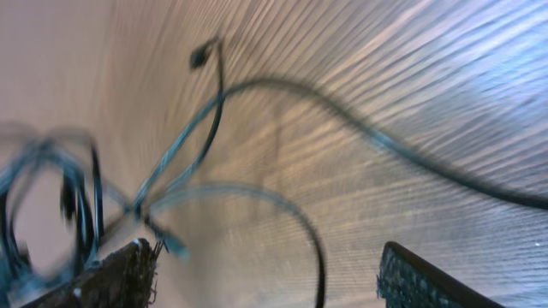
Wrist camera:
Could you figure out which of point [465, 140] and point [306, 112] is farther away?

point [306, 112]

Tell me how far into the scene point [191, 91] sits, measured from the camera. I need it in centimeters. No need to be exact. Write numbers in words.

thirty-six centimetres

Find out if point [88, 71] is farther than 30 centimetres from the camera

yes

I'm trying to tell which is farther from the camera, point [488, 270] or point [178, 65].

point [178, 65]

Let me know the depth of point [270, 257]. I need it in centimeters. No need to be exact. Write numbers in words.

thirty centimetres

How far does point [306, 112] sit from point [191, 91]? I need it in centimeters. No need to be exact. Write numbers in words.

nineteen centimetres

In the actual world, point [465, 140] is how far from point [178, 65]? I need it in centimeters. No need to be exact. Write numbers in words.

thirty-three centimetres

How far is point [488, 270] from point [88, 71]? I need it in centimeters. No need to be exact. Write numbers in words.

seventy-six centimetres

